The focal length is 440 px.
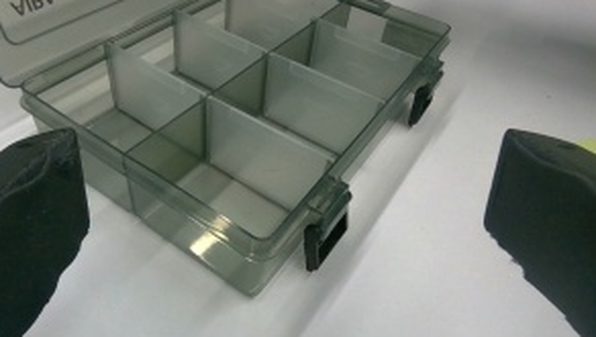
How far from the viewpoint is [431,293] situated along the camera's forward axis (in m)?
0.188

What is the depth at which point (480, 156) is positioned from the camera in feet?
0.842

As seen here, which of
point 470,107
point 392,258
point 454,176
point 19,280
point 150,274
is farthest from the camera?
point 470,107

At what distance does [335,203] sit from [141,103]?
0.377 ft

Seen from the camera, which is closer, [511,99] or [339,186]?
[339,186]

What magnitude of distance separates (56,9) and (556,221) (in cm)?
21.1

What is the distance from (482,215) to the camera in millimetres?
224

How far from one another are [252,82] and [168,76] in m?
0.043

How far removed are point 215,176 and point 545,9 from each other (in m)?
0.369

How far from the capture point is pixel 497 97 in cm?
30.3

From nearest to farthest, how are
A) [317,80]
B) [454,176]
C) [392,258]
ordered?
[392,258], [317,80], [454,176]

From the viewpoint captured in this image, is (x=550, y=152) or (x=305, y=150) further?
(x=305, y=150)

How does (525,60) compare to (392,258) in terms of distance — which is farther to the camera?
(525,60)

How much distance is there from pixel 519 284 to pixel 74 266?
0.608ft

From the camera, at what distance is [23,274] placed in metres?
0.070

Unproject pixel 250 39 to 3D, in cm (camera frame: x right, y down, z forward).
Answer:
(-3.1, -8.3, 28.3)

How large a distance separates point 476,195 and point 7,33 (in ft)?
0.767

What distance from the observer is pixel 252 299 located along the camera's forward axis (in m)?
0.173

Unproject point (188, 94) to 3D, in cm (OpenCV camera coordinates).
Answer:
(-5.0, -3.3, 19.7)

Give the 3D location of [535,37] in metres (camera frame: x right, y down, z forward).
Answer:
(0.192, -0.106, 0.378)

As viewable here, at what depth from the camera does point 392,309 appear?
0.180 metres

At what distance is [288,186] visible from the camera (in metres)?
0.197

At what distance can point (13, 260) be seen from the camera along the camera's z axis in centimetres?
6.7
